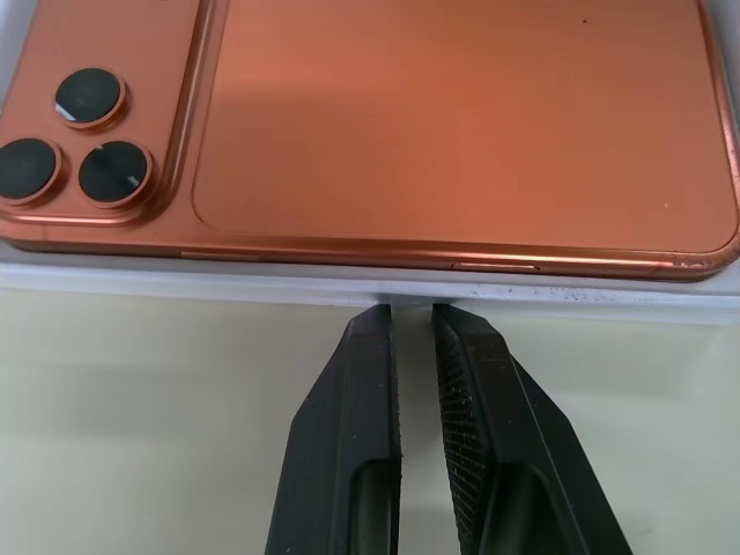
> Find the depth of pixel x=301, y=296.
Looks like 9.8cm.
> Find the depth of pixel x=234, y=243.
Looks like 8.8cm.
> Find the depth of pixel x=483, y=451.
Looks like 5.9cm.
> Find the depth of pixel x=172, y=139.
Looks like 9.4cm.
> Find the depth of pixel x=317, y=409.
Looks like 6.5cm.
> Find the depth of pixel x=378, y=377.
Looks like 6.7cm.
